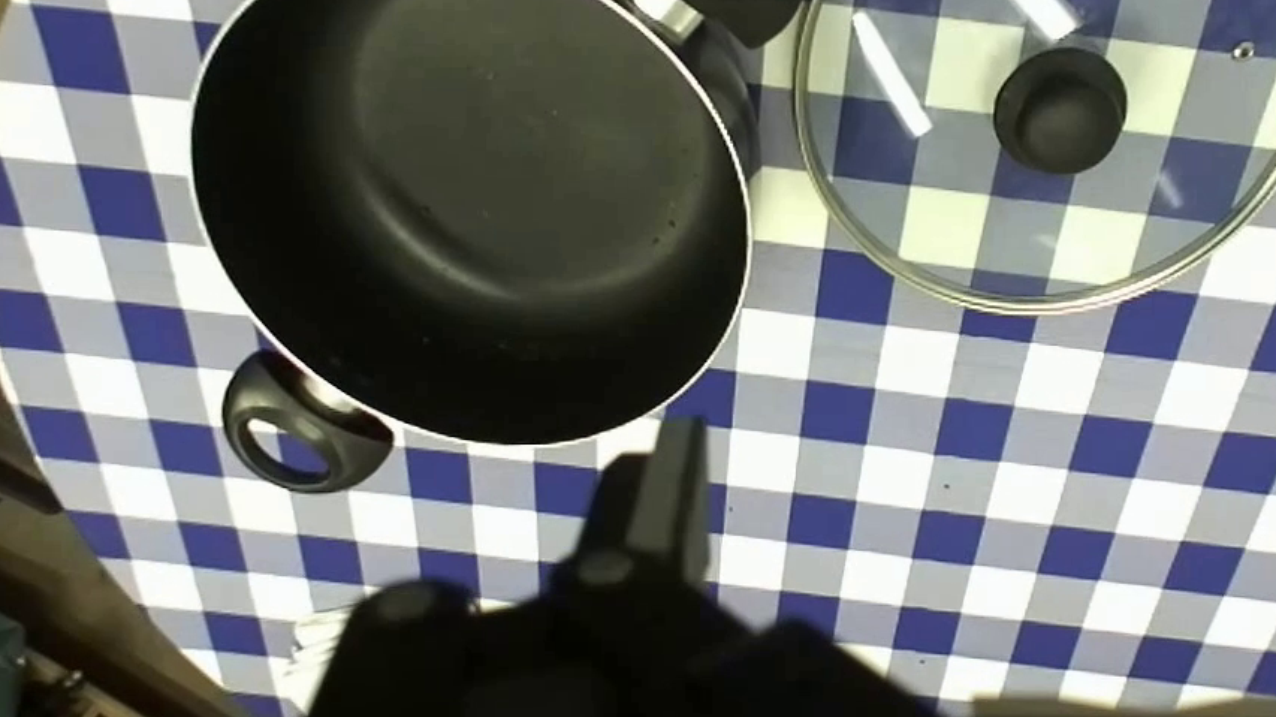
From the image, the width of the black knob is estimated at 2.3 inches.
Relative to the camera, the black pot sits at a depth of 22.2 inches.
The camera sees the black knob at a depth of 18.9 inches.
The distance separating the lid near (1065, 36) and the black pot near (473, 123) is roughly 11.7 inches.
